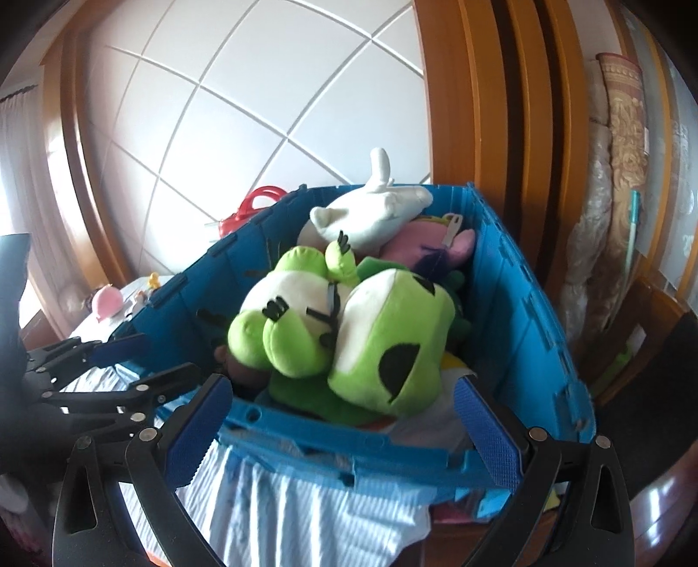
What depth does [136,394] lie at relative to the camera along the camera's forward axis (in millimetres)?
103

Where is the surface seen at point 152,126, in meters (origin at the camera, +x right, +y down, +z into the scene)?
(-0.769, -0.691, 0.706)

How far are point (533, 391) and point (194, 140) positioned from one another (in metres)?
1.111

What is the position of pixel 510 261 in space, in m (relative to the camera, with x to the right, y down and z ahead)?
(0.177, -0.039, 0.244)

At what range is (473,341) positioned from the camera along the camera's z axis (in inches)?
13.91

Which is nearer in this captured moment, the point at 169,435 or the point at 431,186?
the point at 169,435

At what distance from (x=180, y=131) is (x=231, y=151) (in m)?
0.258

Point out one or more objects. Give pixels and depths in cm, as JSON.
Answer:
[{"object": "pink plush", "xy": [419, 248], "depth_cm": 42.9}]

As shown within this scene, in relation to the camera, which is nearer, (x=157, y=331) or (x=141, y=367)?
(x=141, y=367)

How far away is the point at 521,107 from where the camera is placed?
0.450m

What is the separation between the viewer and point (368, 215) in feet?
1.127

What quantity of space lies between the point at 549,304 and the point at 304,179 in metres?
0.803

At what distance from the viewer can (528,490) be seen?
0.043m

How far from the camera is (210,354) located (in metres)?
0.330

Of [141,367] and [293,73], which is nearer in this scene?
[141,367]

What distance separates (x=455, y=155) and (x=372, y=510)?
78.4 cm

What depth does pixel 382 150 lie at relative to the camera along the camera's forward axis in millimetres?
337

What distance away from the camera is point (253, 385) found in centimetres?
24.4
